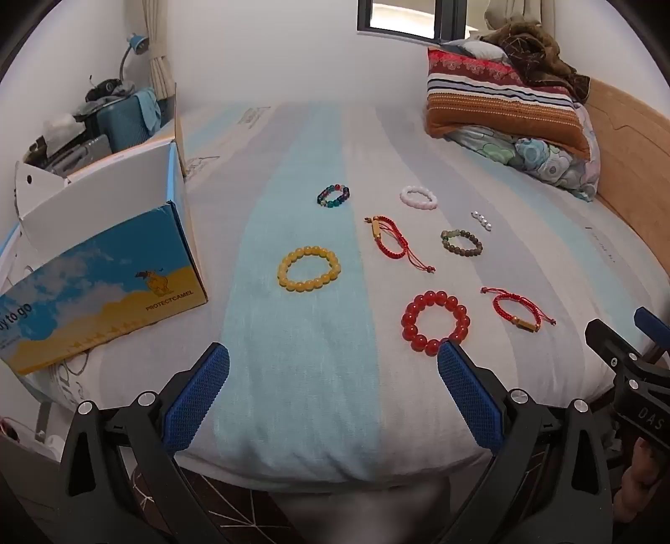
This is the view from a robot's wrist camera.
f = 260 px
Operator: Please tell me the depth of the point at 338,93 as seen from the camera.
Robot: 103.5 centimetres.
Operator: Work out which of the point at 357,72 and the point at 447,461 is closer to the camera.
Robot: The point at 447,461.
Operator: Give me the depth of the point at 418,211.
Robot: 38.5 centimetres.
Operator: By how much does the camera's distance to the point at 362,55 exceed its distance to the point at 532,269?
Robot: 59.2 centimetres.
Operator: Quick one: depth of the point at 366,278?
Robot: 27.5 centimetres.
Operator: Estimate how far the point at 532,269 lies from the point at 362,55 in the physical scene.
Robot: 121.1 centimetres.
